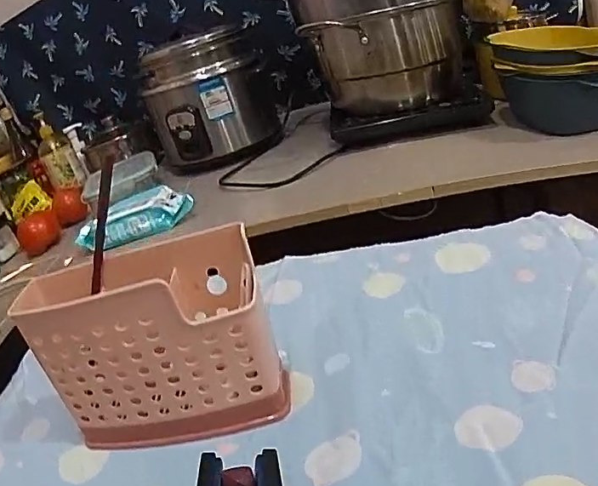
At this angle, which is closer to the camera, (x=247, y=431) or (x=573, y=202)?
(x=247, y=431)

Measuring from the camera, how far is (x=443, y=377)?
39.5 centimetres

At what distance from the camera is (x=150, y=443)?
0.40m

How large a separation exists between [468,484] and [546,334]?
168 millimetres

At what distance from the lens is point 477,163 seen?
0.71 meters

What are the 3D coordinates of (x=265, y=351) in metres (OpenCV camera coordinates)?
(-0.024, 0.081, 0.386)

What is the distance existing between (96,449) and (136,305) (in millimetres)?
161

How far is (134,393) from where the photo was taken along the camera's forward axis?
38.4 centimetres

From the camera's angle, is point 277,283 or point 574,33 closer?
point 277,283

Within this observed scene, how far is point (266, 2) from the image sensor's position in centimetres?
112.9

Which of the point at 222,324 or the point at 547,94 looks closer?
the point at 222,324

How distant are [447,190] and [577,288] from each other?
0.849 feet

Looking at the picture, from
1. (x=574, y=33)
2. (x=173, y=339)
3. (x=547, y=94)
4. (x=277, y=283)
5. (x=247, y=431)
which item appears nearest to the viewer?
(x=173, y=339)

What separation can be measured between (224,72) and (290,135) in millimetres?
209

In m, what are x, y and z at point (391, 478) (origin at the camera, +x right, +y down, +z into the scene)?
(0.064, 0.151, 0.318)

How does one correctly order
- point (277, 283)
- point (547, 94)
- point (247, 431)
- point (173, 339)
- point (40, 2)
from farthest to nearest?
point (40, 2) > point (547, 94) > point (277, 283) > point (247, 431) > point (173, 339)

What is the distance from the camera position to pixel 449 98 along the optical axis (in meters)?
0.87

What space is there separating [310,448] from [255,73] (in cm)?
80.7

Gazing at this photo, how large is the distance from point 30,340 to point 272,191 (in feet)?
1.64

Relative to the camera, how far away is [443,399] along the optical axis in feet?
1.22

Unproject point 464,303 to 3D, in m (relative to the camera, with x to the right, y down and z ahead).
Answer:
(0.155, 0.052, 0.477)

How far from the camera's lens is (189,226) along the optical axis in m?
0.79

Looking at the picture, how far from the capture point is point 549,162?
66.1cm
